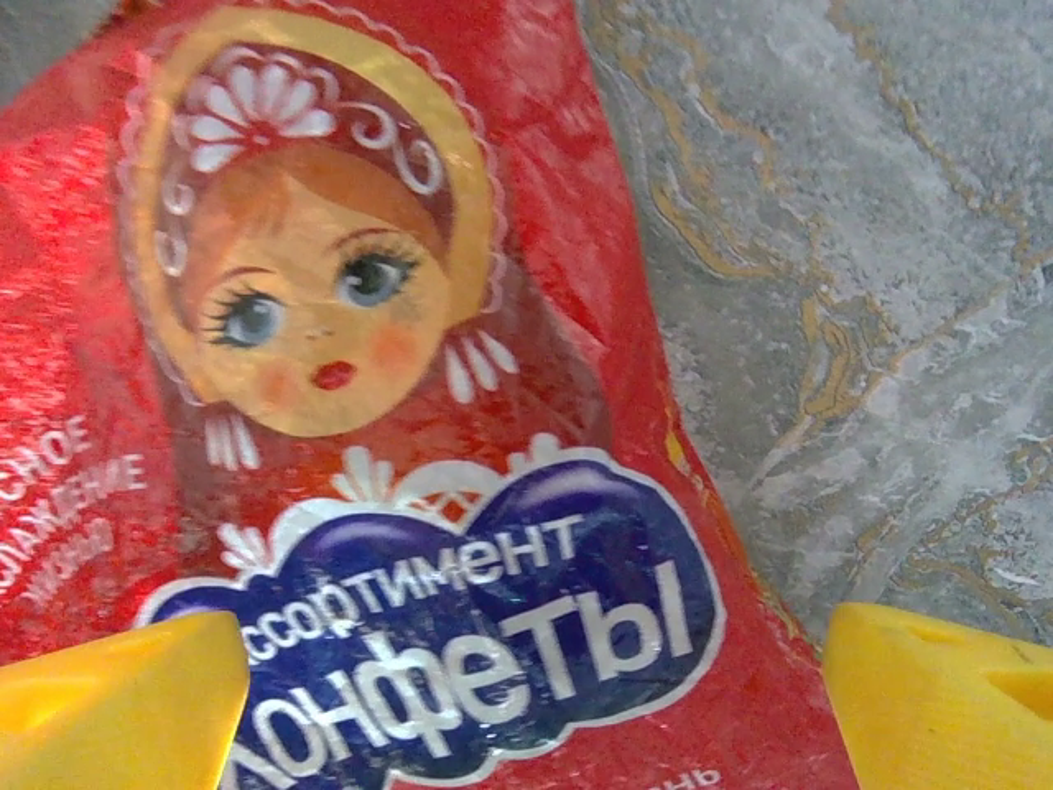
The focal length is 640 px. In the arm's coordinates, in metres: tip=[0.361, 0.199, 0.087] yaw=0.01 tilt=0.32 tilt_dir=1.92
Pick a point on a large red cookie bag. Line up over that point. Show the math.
Large red cookie bag: at (397, 399)
Going straight down, the gripper lands at: (544, 598)
Offset right in the picture ≈ -0.024 m
Offset up in the picture ≈ 0.033 m
Picture right, in the arm's axes = (cos(yaw), sin(yaw)) = (cos(0.01), sin(0.01)) = (1.000, 0.010)
Picture up, in the arm's axes = (-sin(yaw), cos(yaw)) = (-0.010, 1.000)
Move = offset right × picture right + offset up × picture up = -0.024 × (1.000, 0.010) + 0.033 × (-0.010, 1.000) = (-0.024, 0.033) m
Goal = tip + move = (0.361, 0.199) + (-0.024, 0.033) = (0.337, 0.232) m
Length of the move = √((-0.024)² + 0.033²) = 0.041 m
Already lined up (within 0.02 m)? 0.041 ≥ 0.02, so no
